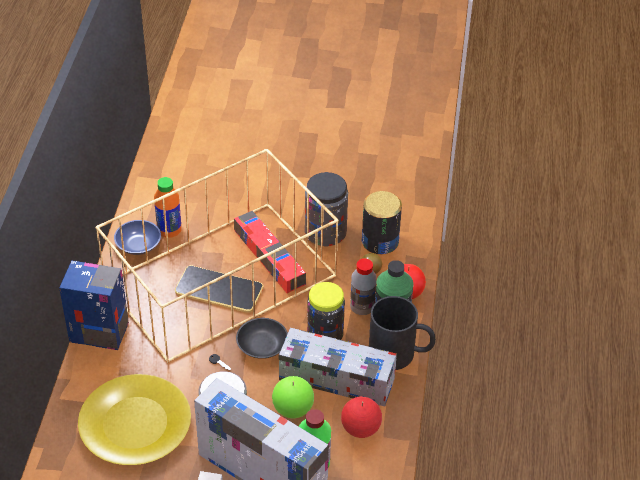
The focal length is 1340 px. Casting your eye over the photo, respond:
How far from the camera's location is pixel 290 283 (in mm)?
2549

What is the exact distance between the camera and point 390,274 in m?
2.418

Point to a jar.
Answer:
[326, 310]

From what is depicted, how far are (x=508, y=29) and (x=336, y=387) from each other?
2.451m

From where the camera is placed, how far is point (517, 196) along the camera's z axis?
156.58 inches

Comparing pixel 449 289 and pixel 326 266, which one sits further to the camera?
pixel 449 289

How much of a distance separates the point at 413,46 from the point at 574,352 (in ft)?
3.253

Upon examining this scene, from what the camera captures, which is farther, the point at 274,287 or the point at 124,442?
the point at 274,287

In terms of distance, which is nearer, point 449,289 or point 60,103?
point 60,103

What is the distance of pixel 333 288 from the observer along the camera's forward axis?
7.946 feet

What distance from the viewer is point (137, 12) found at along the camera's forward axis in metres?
3.393

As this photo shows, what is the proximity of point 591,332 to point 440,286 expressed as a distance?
43.0 centimetres

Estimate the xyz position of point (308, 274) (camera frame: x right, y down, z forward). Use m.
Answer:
(-0.022, 0.067, 2.600)

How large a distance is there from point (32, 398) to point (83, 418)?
0.563 meters

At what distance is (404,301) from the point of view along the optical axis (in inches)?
95.11

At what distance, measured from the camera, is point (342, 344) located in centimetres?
238.5

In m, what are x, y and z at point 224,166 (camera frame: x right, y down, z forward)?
(-0.200, -0.154, 2.810)

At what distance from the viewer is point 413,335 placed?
2.395m

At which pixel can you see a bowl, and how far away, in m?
[261, 337], 2.482 m
